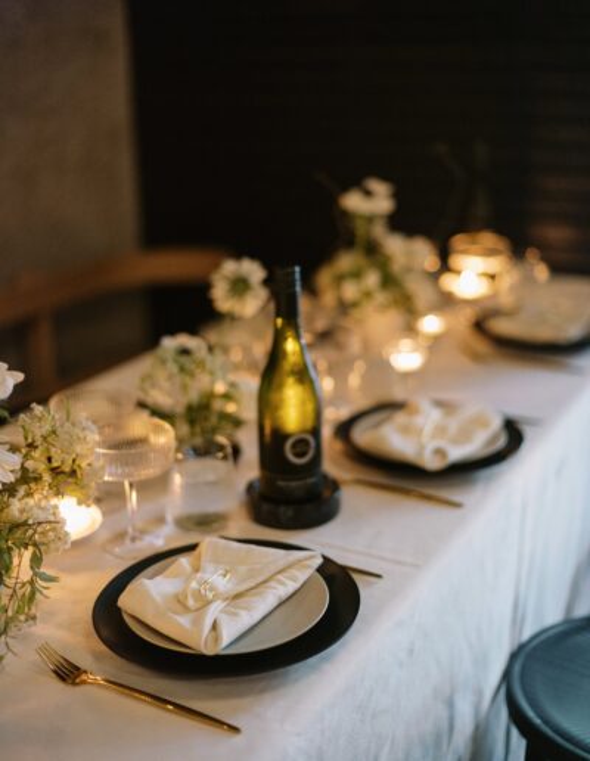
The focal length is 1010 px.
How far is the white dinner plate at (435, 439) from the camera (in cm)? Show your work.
Edges: (350, 437), (502, 437)
Physical span ≈ 27.8 cm
Span in pixels = 502 - 350 = 152 px
Depth = focal length · physical span / span in pixels = 1010 · 27.8 / 152 = 184.7 cm
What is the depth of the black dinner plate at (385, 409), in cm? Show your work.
Edges: (334, 428), (515, 453)
Physical span ≈ 31.6 cm
Span in pixels = √((515 - 334)² + (453 - 428)²) = 183 px
Depth = focal length · physical span / span in pixels = 1010 · 31.6 / 183 = 174.4 cm
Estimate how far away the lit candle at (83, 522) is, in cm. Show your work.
Edges: (65, 497), (80, 540)
Physical span ≈ 6.9 cm
Span in pixels = √((80 - 65)² + (540 - 497)²) = 46 px
Depth = focal length · physical span / span in pixels = 1010 · 6.9 / 46 = 151.5 cm
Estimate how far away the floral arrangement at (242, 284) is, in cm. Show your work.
Edges: (242, 257), (242, 318)
Physical span ≈ 11.8 cm
Span in pixels = 318 - 257 = 61 px
Depth = focal length · physical span / span in pixels = 1010 · 11.8 / 61 = 195.4 cm
